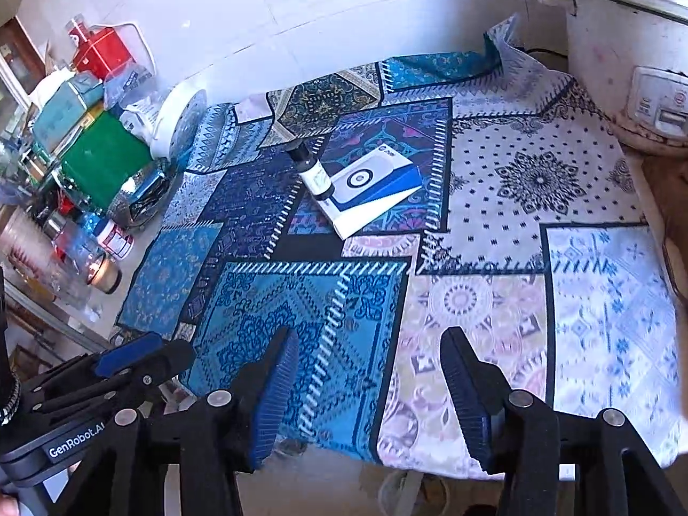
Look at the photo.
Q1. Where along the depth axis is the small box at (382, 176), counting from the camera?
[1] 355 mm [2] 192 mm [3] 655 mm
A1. [1]

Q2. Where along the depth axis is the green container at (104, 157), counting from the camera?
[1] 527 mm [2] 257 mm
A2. [1]

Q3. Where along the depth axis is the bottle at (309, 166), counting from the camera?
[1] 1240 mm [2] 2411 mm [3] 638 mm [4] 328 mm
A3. [4]

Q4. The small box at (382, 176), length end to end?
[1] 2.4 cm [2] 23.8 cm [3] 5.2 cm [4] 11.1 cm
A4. [4]

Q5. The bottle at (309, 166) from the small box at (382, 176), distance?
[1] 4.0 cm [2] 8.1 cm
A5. [2]

